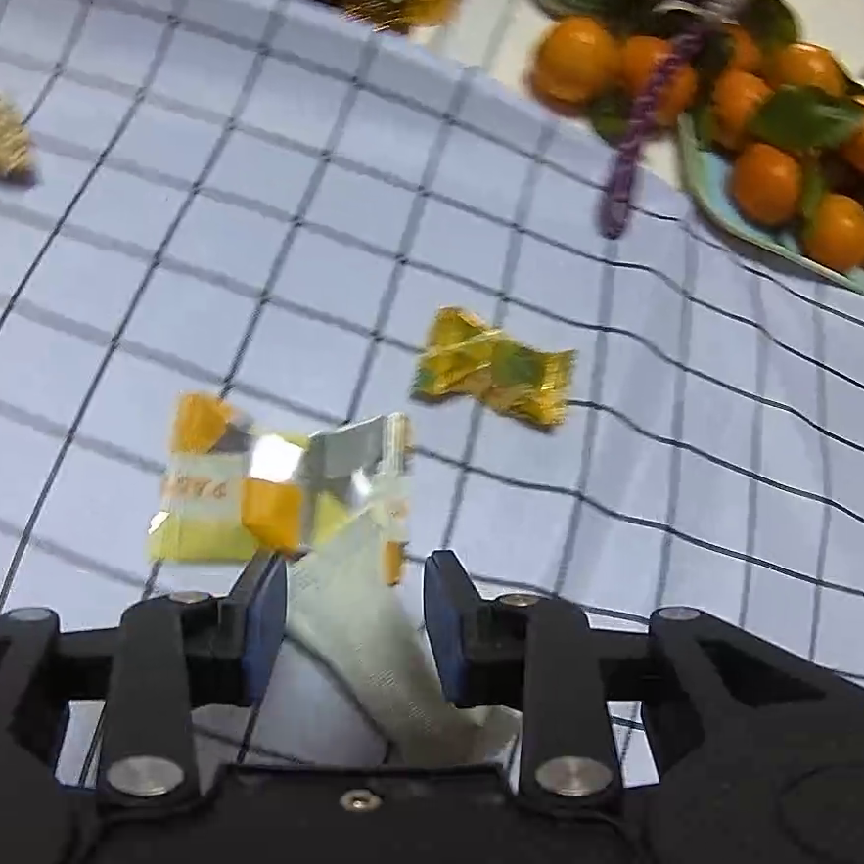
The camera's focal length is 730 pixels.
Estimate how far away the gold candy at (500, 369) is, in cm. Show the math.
Real size ≈ 5.3 cm
Edges: (423, 350), (570, 387)
Size in the image = sqrt((570 - 423)^2 + (387 - 350)^2) = 152 px
Depth = focal length * real size / size in the image = 730 * 5.3 / 152 = 25.5 cm
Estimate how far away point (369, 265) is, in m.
0.265
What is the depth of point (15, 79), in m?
0.267
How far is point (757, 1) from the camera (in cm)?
31.4
